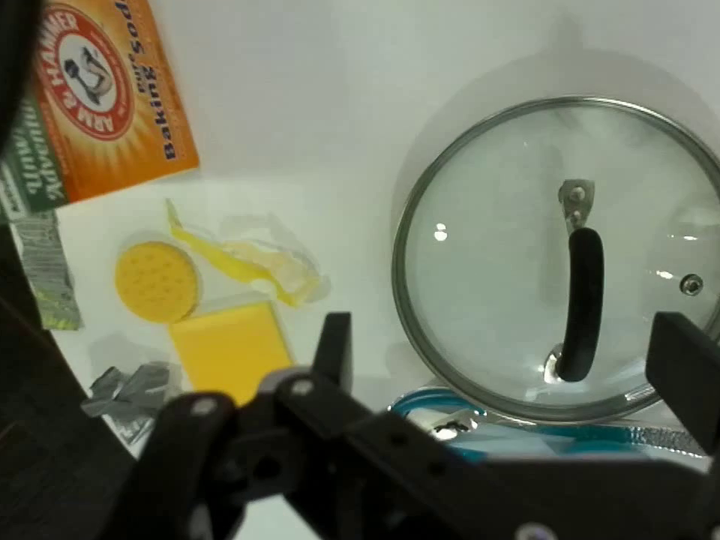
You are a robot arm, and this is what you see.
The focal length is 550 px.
[request] Does this frame include the white table?
[reply] Yep.
[request] Find a yellow square. Give the pixel, then the depth in centimeters.
[reply] (233, 346), 32.8 cm
[request] How far from the camera would you say the point at (622, 441) is?
[reply] Approximately 28.7 cm.
